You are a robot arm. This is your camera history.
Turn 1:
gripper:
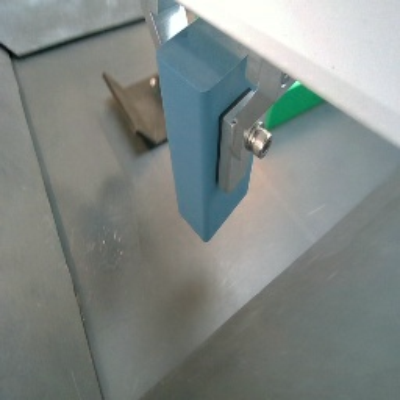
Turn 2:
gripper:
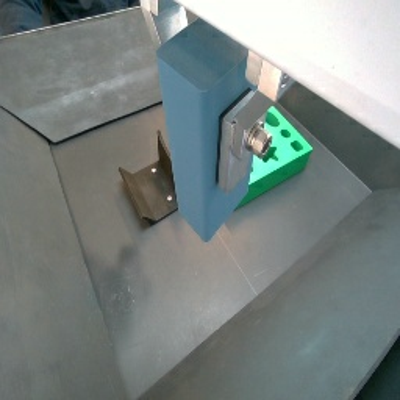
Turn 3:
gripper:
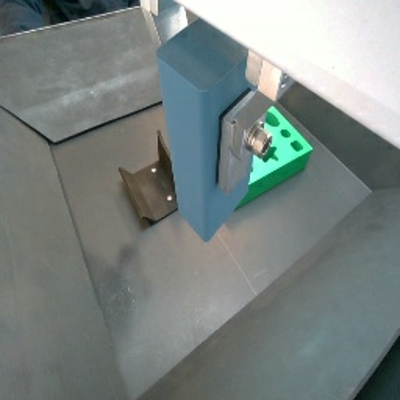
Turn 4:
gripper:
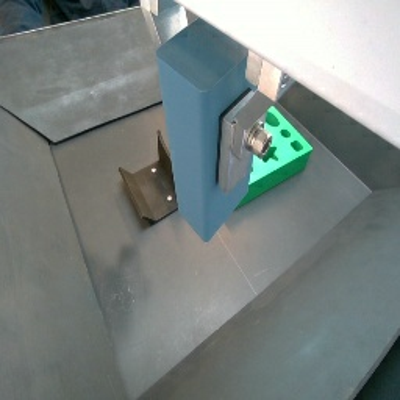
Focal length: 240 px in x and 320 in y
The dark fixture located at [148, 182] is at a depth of 56.2 cm.
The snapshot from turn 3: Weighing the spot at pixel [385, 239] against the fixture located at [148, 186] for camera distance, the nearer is the spot at pixel [385, 239].
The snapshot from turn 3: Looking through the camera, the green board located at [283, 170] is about 56.7 cm away.
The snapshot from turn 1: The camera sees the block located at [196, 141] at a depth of 12.2 cm.
